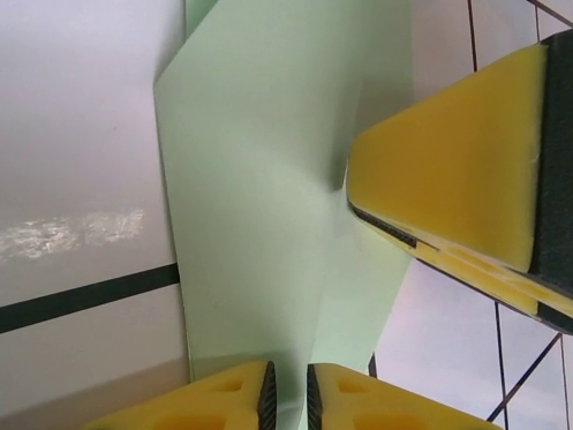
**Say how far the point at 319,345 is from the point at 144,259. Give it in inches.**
2.2 inches

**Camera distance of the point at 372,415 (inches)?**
2.8 inches

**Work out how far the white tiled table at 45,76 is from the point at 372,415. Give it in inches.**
3.0 inches

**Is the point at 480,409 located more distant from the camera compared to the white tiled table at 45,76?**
Yes

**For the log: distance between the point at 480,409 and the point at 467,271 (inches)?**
3.9 inches

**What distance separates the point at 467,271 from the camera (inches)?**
5.0 inches

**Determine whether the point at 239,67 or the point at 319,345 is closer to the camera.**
The point at 239,67

